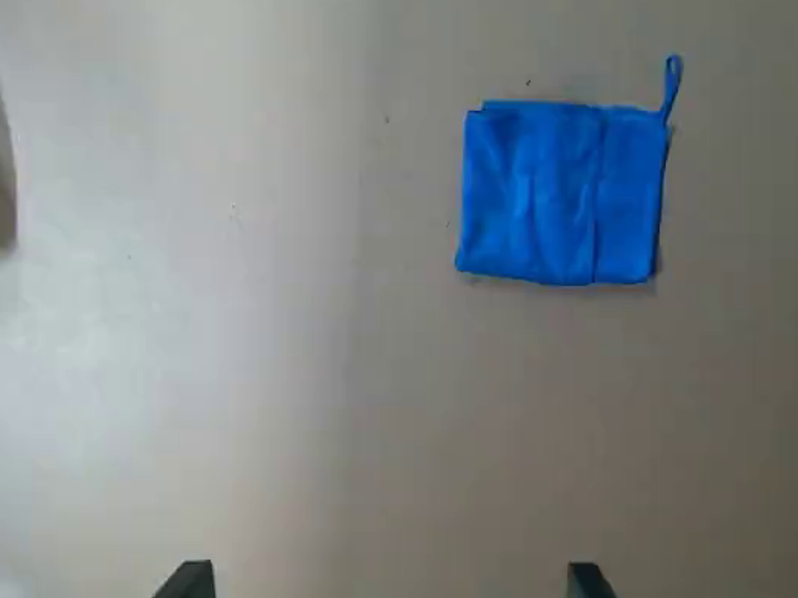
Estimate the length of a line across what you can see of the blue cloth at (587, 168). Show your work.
Actual size: about 16.9 cm
Endpoints: (465, 160), (663, 173)
Apparent size = sqrt((663 - 465)^2 + (173 - 160)^2) = 198 px
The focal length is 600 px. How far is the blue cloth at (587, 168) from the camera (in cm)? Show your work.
Distance = focal length * actual size / apparent size = 600 * 16.9 / 198 = 51.2 cm
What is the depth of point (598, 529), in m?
0.591
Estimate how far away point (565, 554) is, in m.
0.599
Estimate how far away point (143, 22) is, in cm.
49.1
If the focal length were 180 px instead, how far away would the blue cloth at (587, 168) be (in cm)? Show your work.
Distance = focal length * actual size / apparent size = 180 * 16.9 / 198 = 15.4 cm
